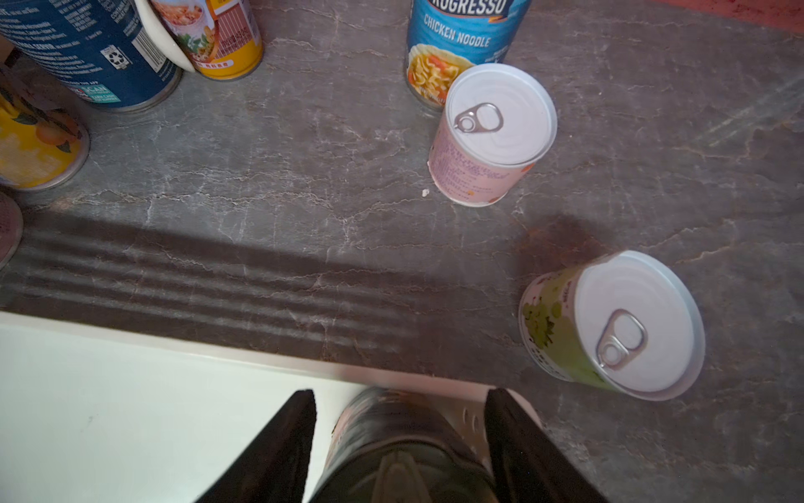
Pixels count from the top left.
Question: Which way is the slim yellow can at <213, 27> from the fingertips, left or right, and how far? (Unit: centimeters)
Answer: Left by 14.0cm

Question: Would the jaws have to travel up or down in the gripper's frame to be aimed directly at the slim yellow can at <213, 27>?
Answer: Up

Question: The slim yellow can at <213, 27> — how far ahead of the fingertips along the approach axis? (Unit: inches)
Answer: 7.6in

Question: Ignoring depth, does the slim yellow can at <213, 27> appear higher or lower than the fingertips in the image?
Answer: Higher

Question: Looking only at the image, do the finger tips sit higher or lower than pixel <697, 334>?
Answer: Lower

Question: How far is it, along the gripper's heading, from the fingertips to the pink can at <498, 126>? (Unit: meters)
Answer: 0.136m

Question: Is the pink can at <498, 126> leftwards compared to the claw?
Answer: Nope

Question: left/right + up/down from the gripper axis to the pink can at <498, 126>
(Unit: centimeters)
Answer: Right by 6.5cm, up by 7.1cm

